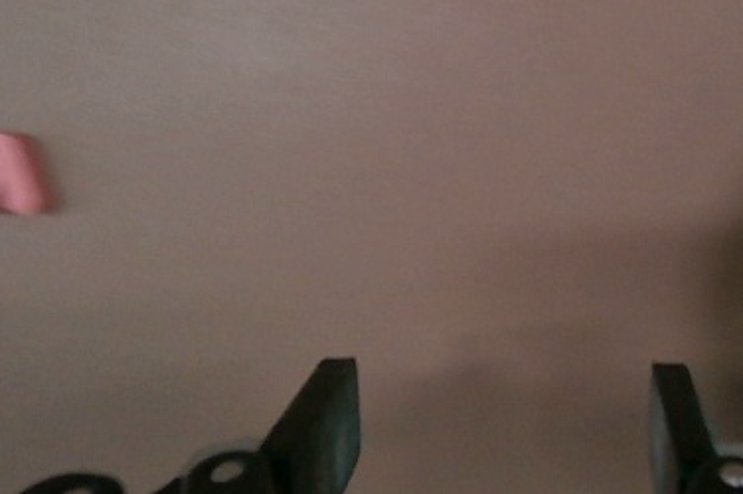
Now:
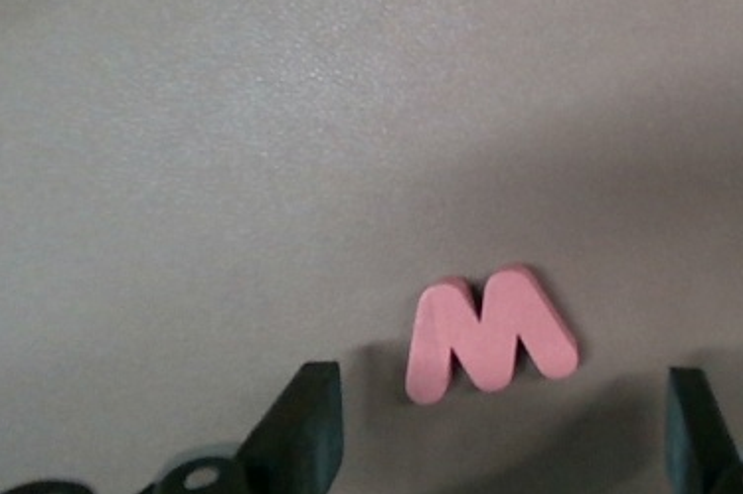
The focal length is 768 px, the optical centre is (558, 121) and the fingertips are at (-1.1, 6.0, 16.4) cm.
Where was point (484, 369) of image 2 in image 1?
out of view
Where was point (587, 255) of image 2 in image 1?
[71, 137]
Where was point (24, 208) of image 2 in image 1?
out of view
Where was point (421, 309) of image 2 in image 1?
out of view
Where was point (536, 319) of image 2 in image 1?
[18, 172]
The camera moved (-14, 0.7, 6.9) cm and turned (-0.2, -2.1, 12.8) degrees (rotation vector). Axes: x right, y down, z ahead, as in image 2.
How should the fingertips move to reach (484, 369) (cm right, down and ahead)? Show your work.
Same point in image 1: out of view, so can't triangulate
Estimated depth: about 15.7 cm
Right of the camera = (x - centre x) * depth / focal length = (484 - 558) * 15.7 / 768 = -1.5 cm
Down from the camera = (y - centre y) * depth / focal length = (369 - 121) * 15.7 / 768 = 5.1 cm
From the fingertips = (right, down, depth) - fingertips = (-1.5, 5.1, 15.7) - (-1.1, 6.0, 16.4) = (-0.4, -0.9, -0.7) cm
Would the fingertips close on that exact spot? yes
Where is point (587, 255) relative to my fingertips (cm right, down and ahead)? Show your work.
Same point in image 1: (71, 137)
Lens distortion: small
With the camera's turn undone = (71, 137) rotated by (0.2, 2.1, -12.8) degrees = (124, 236)
Shift in x = 124 - 587 = -463 px
Pixels from centre = 124 - 558 = -434 px
Depth = (focal length * move right - pixels from centre * move ahead) / shift = (768 * (-14) - (-434) * 6.9) / (-463) = (-10752 - (-2994.6)) / (-463) = -7757.4 / (-463) = 16.8 cm
Right of the camera = (x - centre x) * depth / focal length = (587 - 558) * 16.8 / 768 = 0.6 cm
Down from the camera = (y - centre y) * depth / focal length = (255 - 121) * 16.8 / 768 = 2.9 cm
From the fingertips = (right, down, depth) - fingertips = (0.6, 2.9, 16.8) - (-1.1, 6.0, 16.4) = (1.7, -3.1, 0.4) cm
Would the fingertips close on that exact spot? no
